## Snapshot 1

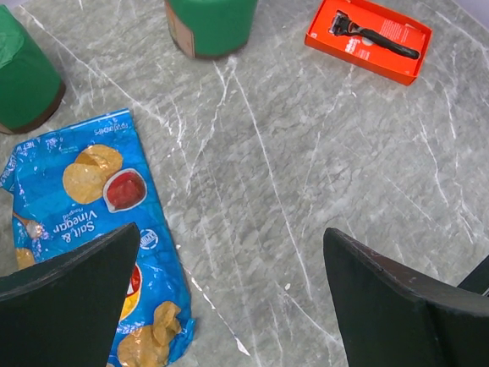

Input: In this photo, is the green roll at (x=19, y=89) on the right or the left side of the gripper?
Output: Left
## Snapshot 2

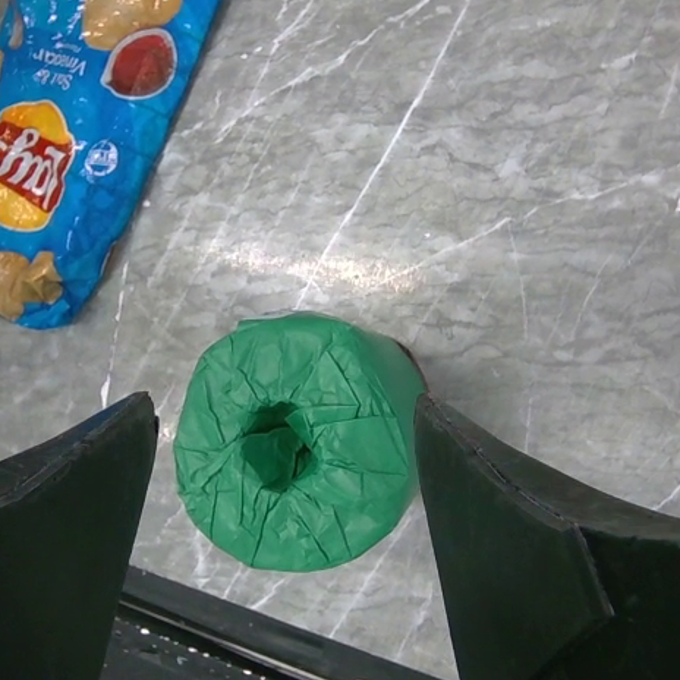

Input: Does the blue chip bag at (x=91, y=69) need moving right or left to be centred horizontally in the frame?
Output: Right
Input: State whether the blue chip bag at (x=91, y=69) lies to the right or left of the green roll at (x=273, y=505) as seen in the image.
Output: Left
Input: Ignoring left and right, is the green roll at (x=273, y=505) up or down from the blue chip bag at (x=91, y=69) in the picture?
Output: Down
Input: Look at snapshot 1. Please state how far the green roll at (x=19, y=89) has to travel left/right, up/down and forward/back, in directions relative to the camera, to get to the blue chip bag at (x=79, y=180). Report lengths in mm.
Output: 58 millimetres right; 105 millimetres down; 26 millimetres forward
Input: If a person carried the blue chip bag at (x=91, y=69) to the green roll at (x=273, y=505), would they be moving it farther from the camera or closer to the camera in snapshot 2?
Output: Closer
